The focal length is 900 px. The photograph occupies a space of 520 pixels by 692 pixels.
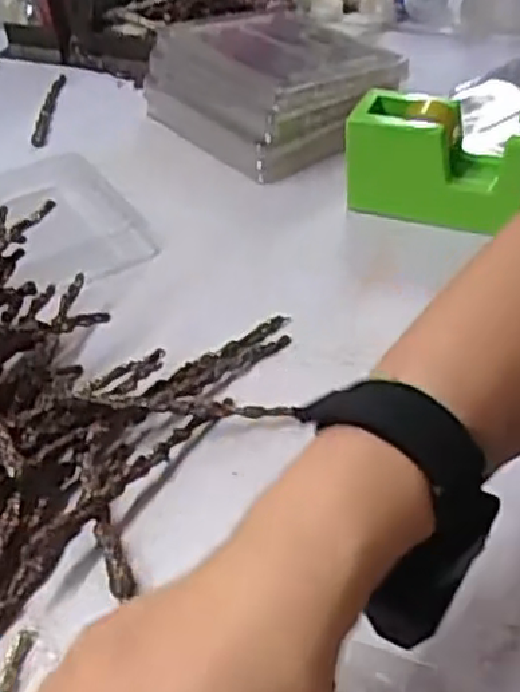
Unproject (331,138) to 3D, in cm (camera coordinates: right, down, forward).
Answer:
(5.8, -16.7, 72.3)

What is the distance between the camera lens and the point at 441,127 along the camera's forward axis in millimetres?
605

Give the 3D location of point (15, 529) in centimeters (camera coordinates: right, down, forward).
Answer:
(-11.9, 8.9, 43.8)

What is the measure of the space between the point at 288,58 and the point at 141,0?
0.26m

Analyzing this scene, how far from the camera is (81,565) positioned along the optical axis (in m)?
0.43

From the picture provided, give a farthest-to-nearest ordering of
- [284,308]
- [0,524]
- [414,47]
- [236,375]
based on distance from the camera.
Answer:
1. [414,47]
2. [284,308]
3. [236,375]
4. [0,524]

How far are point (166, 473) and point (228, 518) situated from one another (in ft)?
0.15

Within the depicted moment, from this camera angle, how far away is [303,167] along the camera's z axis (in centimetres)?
72.5

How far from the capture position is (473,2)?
93.0 centimetres

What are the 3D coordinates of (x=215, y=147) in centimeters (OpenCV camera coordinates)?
(-3.7, -16.4, 74.8)

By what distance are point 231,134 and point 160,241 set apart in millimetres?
124

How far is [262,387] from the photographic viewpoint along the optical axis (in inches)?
20.42

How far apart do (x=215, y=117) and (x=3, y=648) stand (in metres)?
0.47

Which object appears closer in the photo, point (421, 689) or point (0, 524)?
point (421, 689)

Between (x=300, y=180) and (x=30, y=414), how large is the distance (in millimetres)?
325

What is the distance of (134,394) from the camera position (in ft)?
1.65

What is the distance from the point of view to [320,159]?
2.396ft

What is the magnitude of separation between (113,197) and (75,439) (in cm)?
26.1

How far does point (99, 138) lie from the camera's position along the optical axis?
0.79 m

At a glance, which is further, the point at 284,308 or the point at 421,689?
the point at 284,308

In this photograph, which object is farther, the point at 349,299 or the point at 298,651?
the point at 349,299

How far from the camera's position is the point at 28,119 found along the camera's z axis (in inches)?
31.80

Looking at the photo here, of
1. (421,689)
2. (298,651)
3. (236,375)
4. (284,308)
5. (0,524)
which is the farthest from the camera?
(284,308)
